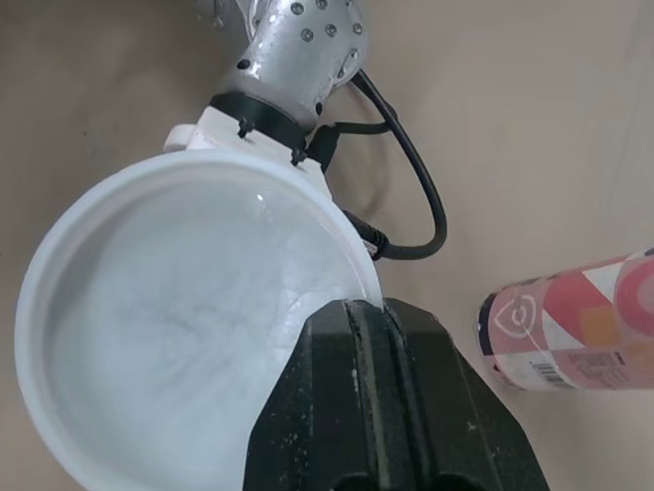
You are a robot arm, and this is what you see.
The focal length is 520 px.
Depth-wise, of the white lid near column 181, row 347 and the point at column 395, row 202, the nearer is the white lid near column 181, row 347.
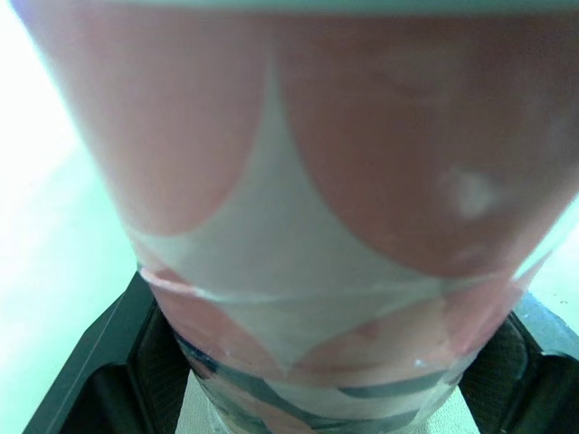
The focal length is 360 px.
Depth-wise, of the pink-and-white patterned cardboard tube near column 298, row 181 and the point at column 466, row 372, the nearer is the pink-and-white patterned cardboard tube near column 298, row 181.
